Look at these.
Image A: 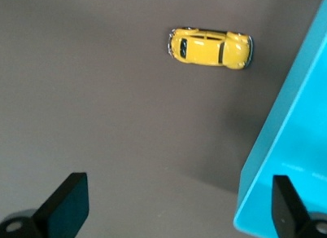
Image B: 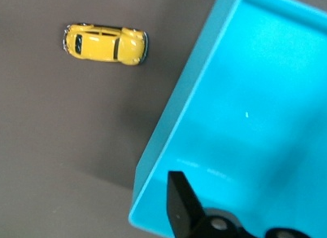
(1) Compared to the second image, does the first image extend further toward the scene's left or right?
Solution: Left
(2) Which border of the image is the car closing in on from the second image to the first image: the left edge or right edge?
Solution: Right edge
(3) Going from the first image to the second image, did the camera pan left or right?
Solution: Right
